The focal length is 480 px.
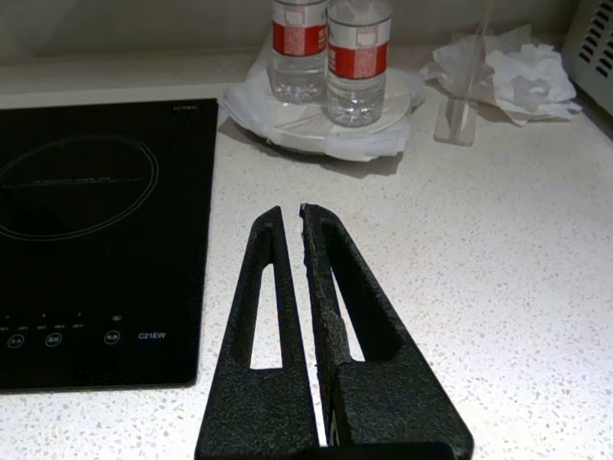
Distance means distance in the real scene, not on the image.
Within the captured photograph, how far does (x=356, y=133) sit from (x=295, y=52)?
12.5 cm

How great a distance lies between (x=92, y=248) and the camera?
442mm

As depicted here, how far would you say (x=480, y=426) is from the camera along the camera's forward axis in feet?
1.107

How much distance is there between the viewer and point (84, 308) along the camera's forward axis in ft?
1.277

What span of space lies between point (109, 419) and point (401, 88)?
48.1 cm

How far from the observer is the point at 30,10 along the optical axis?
618 mm

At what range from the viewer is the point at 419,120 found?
0.631 metres

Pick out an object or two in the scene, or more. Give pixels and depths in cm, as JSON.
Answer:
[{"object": "counter", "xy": [530, 300], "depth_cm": 42.1}]

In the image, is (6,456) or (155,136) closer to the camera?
(6,456)

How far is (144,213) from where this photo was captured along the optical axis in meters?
0.481

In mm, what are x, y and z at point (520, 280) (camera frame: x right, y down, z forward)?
(184, 44, 437)

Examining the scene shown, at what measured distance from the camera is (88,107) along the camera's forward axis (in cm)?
63.4

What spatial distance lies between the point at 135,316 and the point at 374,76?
34.0cm

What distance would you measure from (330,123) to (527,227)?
0.235 meters

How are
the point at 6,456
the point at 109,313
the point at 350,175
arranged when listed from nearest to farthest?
the point at 6,456 → the point at 109,313 → the point at 350,175

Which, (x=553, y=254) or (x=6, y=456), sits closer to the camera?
(x=6, y=456)

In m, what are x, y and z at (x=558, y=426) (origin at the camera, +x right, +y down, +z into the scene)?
(0.169, 0.133, 0.341)

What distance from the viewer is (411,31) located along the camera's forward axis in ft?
2.294
